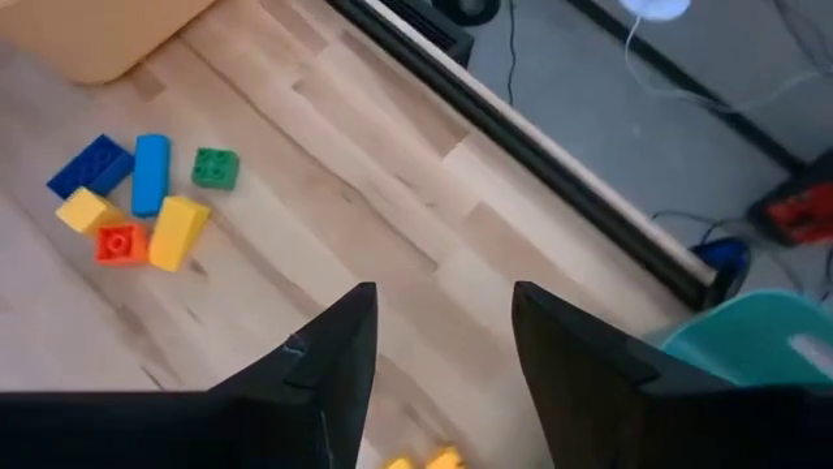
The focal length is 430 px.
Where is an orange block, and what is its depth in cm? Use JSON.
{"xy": [122, 239], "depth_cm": 35.1}
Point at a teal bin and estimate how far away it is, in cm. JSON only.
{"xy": [759, 340], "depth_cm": 30.6}
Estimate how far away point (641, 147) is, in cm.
137.5
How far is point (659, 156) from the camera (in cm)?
136.8
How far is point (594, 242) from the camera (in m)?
0.391
